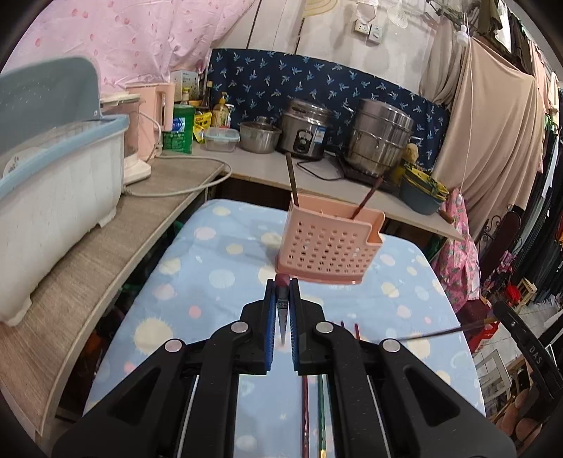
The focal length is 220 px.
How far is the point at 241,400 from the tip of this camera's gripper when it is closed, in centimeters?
20.7

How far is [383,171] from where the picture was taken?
0.86 meters

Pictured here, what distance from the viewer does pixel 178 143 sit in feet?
2.18

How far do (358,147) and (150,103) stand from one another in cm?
80.5

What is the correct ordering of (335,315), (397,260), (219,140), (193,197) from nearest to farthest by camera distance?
(335,315)
(193,197)
(397,260)
(219,140)

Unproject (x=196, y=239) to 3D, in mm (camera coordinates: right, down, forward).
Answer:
(-182, 24, 435)

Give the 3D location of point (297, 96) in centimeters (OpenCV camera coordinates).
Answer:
(8.2, -72.2, 103.2)

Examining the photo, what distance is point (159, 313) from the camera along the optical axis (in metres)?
0.28

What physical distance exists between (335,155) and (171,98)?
960mm

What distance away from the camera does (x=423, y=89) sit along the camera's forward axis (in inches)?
37.41

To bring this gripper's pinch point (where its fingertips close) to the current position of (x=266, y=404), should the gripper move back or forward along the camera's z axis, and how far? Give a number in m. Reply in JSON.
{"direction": "forward", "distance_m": 0.080}

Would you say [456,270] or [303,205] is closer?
[303,205]

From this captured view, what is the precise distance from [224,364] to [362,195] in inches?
32.16

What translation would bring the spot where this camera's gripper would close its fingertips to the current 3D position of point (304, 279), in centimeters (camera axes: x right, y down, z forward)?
(4.4, 6.4, 28.1)

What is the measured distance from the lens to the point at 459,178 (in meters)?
0.98

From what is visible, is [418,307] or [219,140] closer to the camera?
[418,307]

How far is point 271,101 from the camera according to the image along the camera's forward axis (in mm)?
1073

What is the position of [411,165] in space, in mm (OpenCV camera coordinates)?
(673, -327, 946)

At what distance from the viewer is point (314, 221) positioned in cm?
34.3

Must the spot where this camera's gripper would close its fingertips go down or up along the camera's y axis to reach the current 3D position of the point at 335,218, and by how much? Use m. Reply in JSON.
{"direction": "up", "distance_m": 0.050}

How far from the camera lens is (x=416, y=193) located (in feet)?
2.58

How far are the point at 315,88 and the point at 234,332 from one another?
122.9 cm

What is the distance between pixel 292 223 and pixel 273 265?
0.12 m

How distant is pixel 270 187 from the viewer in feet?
2.51

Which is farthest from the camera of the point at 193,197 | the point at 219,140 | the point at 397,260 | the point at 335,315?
the point at 219,140

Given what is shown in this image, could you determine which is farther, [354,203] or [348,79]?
[348,79]

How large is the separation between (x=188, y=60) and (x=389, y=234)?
1307 mm
